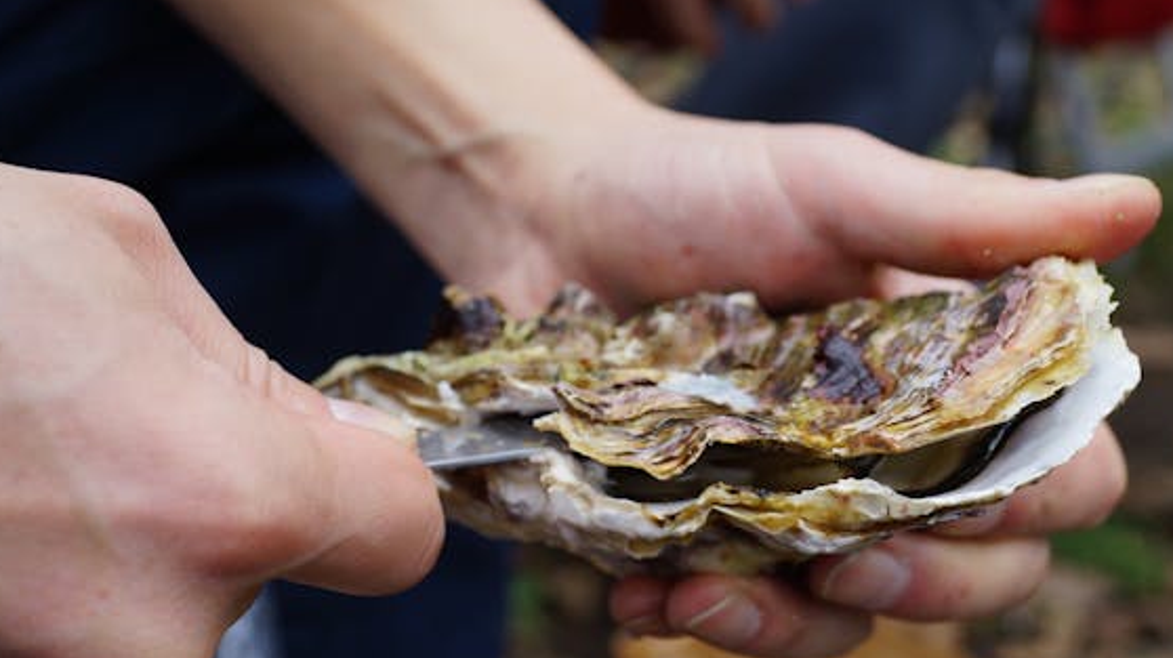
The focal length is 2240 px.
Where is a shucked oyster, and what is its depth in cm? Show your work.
Position in the image: (759, 415)
Edges: (324, 389), (1132, 383)
Size in the image = √((1132 - 324)² + (389 - 383)²) = 808 px
Real size ≈ 12.5 cm
Depth = focal length · real size / size in the image = 2240 · 12.5 / 808 = 34.7 cm
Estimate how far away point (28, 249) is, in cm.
29.0
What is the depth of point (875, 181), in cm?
38.1
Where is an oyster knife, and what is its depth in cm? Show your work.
Position in the image: (480, 444)
Edges: (417, 450), (549, 438)
Size in the image = √((549 - 417)² + (450 - 438)²) = 133 px
Real size ≈ 2.1 cm
Depth = focal length · real size / size in the image = 2240 · 2.1 / 133 = 35.4 cm
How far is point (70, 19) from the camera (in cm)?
40.9
